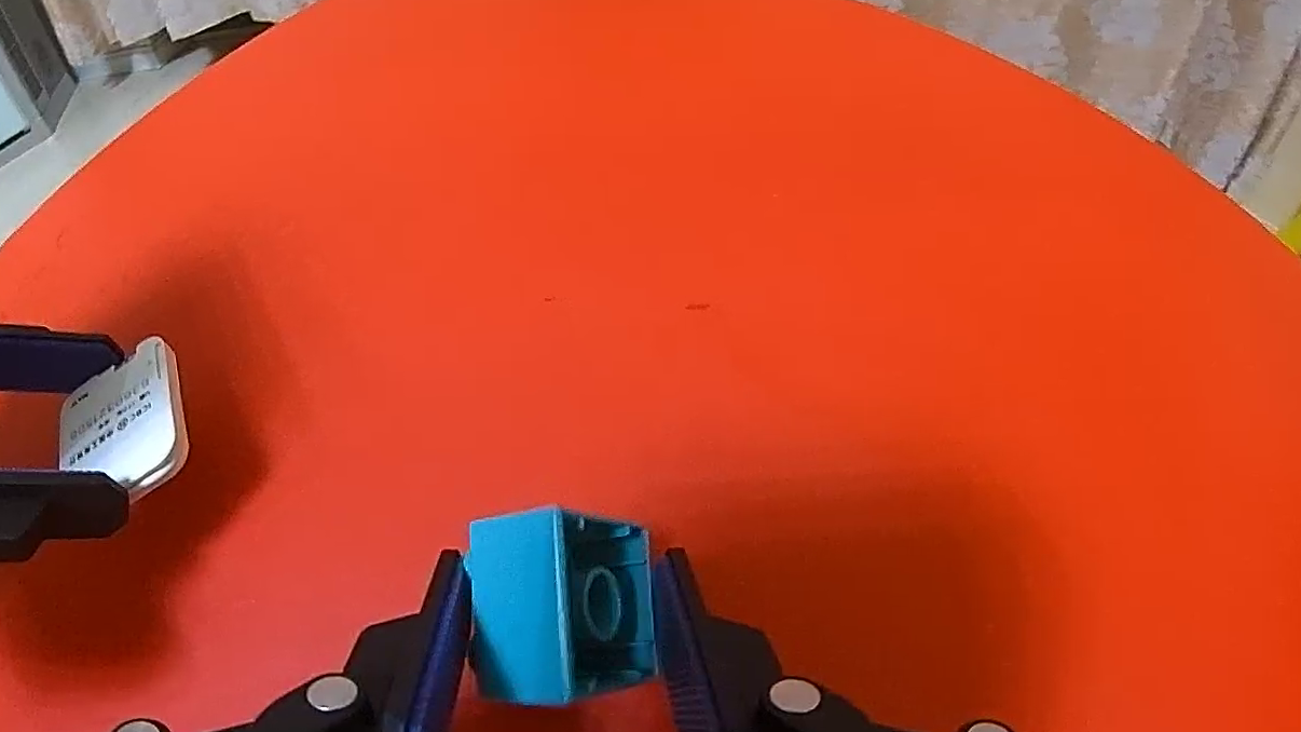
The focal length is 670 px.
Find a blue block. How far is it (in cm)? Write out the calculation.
Position in the image: (560, 582)
Endpoints: (554, 506), (566, 701)
Apparent span = sqrt((566 - 554)^2 + (701 - 506)^2) = 195 px
True span ≈ 3.1 cm
Depth = focal length * true span / apparent span = 670 * 3.1 / 195 = 10.7 cm
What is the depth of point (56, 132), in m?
1.39
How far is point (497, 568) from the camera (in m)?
0.11
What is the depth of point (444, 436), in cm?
16.0
